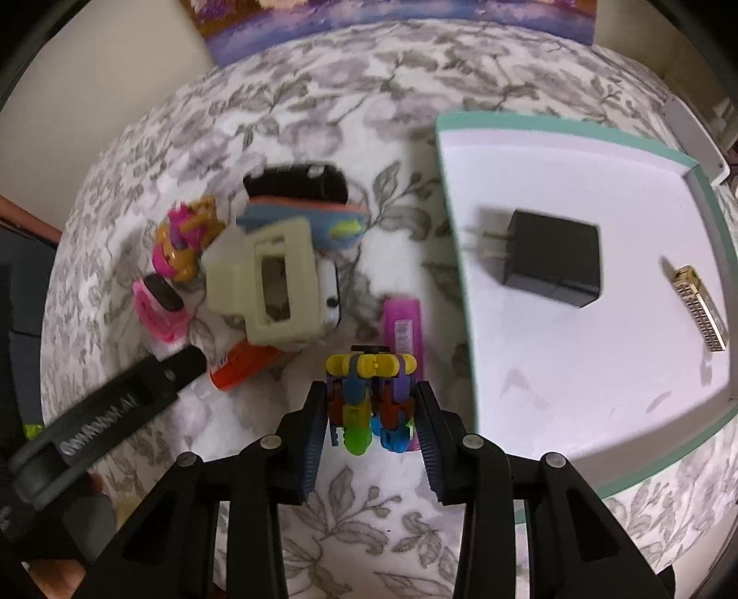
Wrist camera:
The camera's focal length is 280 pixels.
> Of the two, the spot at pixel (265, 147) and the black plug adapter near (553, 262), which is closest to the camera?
black plug adapter near (553, 262)
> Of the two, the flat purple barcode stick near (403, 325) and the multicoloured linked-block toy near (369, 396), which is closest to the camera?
multicoloured linked-block toy
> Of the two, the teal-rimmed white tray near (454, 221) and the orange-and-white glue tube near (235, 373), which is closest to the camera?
teal-rimmed white tray
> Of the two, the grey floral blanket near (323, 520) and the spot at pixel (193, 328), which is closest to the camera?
grey floral blanket near (323, 520)
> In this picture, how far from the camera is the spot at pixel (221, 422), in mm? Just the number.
169
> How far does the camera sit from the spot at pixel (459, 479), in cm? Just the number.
6.5
